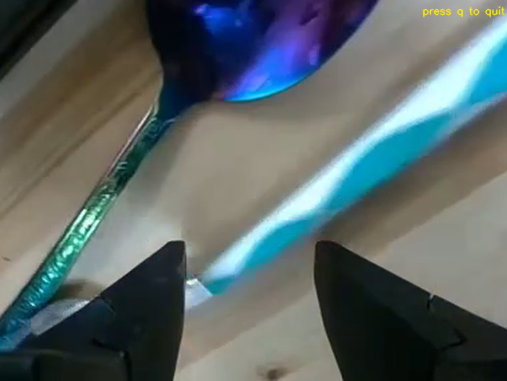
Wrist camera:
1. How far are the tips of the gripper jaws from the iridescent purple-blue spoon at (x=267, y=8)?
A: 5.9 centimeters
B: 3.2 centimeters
A: 5.9 centimeters
